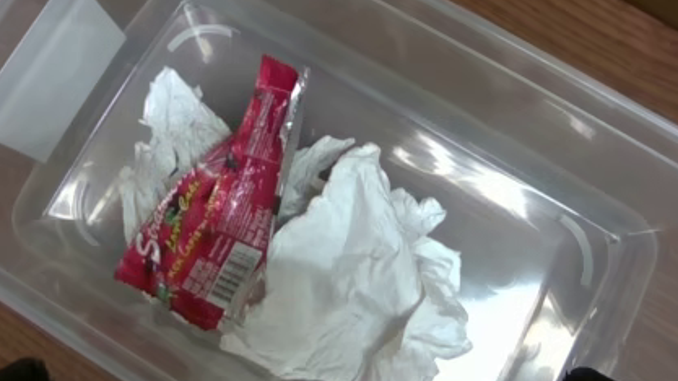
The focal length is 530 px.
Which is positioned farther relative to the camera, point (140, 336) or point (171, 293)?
point (140, 336)

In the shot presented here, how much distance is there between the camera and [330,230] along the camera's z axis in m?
0.261

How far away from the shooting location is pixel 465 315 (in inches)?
10.80

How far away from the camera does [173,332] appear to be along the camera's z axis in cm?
28.2

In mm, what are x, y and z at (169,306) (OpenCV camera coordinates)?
(-84, 57, 255)

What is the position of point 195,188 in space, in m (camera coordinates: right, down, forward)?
(-0.073, -0.001, 0.266)

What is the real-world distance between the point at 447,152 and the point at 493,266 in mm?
69

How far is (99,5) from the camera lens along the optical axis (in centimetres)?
25.2

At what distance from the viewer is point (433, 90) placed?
298mm

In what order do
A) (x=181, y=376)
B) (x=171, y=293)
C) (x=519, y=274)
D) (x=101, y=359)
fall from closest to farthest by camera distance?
(x=101, y=359), (x=171, y=293), (x=181, y=376), (x=519, y=274)

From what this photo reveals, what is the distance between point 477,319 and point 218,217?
0.501 feet

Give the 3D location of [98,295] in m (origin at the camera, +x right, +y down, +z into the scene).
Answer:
(-0.133, 0.058, 0.283)

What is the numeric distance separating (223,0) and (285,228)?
0.147 m

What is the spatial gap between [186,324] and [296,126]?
0.122m

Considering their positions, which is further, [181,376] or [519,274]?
[519,274]

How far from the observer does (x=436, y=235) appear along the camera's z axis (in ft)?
0.994

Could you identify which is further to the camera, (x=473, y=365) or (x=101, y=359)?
(x=473, y=365)

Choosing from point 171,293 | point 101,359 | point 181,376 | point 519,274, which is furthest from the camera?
point 519,274

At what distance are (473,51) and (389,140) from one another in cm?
8.8

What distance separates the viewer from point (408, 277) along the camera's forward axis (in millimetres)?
258

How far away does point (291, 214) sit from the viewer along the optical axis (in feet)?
0.879

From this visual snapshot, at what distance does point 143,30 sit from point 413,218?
185 mm

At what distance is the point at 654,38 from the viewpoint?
329 mm
